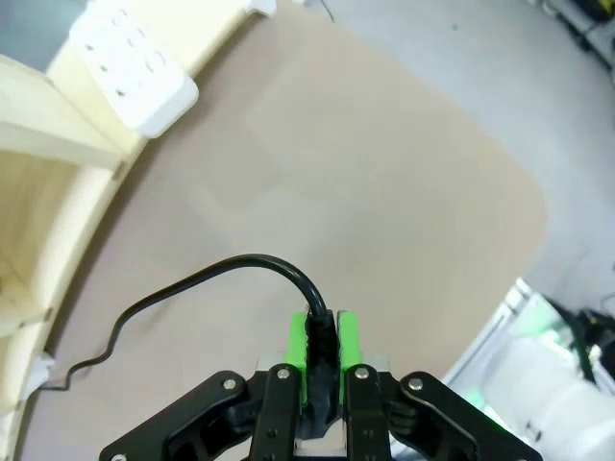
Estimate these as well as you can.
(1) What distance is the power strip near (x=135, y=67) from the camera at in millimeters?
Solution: It's roughly 263 millimeters from the lens.
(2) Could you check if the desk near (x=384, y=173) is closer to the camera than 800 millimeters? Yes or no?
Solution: yes
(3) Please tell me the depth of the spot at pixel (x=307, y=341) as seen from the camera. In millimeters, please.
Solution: Roughly 128 millimeters from the viewpoint.
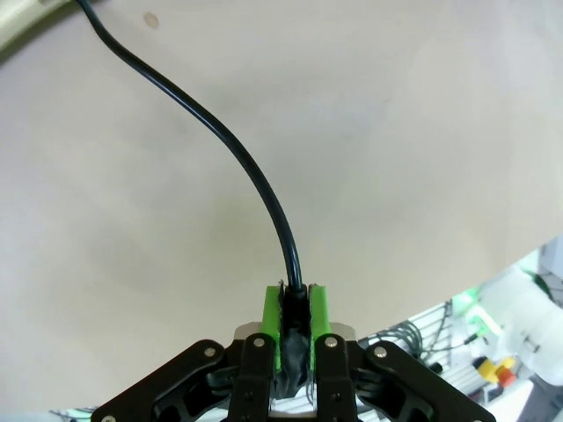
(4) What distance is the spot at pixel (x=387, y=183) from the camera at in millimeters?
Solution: It's roughly 274 millimeters from the lens.
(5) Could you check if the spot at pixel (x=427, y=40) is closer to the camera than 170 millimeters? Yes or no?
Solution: no
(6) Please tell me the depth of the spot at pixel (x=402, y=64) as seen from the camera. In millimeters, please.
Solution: Roughly 240 millimeters from the viewpoint.
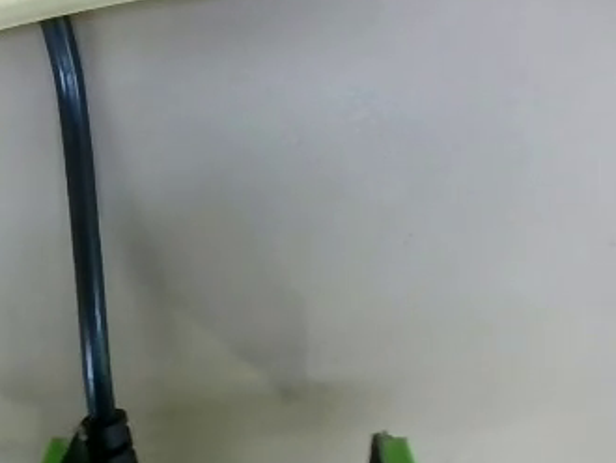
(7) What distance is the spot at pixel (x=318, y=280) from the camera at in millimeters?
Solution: It's roughly 169 millimeters from the lens.
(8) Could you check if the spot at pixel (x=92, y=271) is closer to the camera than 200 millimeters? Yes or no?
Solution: yes
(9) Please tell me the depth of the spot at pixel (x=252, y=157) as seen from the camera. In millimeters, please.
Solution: Roughly 159 millimeters from the viewpoint.
